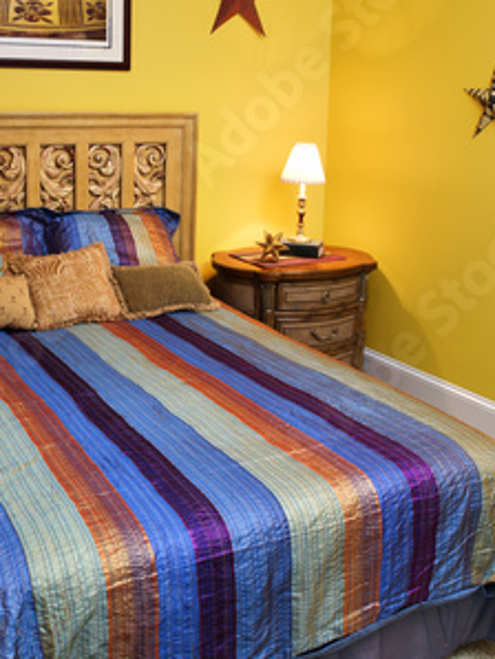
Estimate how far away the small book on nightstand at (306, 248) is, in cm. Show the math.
Opposite edges: (285, 248), (323, 250)
Actual size: about 18.2 cm
Size in pixels = sqrt((323 - 285)^2 + (250 - 248)^2) = 38 px
Focal length: about 790 px
Distance from the camera = focal length * actual size / size in pixels = 790 * 18.2 / 38 = 378.4 cm
